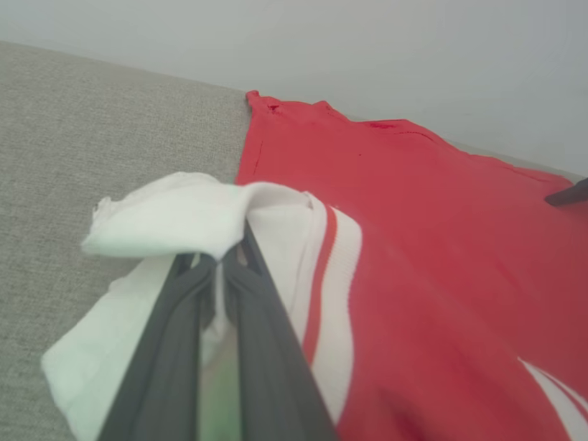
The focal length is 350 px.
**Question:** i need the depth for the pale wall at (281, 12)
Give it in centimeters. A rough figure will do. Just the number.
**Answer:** 45

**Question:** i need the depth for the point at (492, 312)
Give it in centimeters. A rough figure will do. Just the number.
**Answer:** 22

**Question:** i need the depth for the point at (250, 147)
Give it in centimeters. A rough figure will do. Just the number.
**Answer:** 25

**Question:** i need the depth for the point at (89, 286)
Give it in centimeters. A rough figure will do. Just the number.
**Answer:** 14

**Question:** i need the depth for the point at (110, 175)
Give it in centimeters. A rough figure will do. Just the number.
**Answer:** 18

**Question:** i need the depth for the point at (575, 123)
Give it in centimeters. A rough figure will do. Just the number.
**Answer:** 64

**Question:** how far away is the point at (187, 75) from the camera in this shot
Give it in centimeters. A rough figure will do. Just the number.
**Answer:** 48

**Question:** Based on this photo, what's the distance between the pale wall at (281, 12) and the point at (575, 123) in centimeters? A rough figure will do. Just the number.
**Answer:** 53

